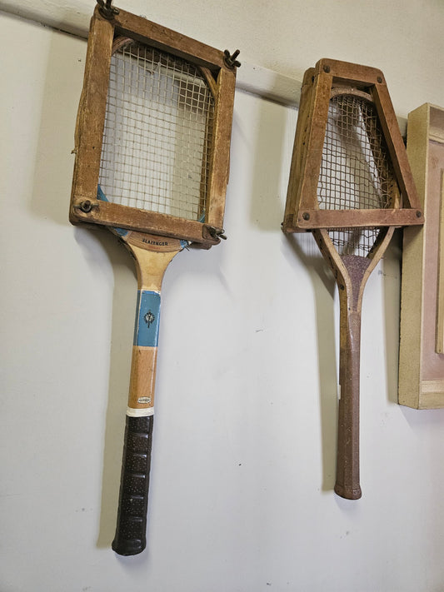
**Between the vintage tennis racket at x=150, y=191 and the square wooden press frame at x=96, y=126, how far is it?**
11.7 cm

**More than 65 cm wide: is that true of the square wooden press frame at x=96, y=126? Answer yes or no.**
No

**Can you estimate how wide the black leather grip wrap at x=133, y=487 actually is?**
3.3 cm

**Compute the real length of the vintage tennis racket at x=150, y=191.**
71.4 cm

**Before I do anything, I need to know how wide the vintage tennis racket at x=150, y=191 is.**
19.7 cm

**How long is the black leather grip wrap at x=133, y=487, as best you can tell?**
16.9 cm

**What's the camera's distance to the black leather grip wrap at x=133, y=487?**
58.0 cm

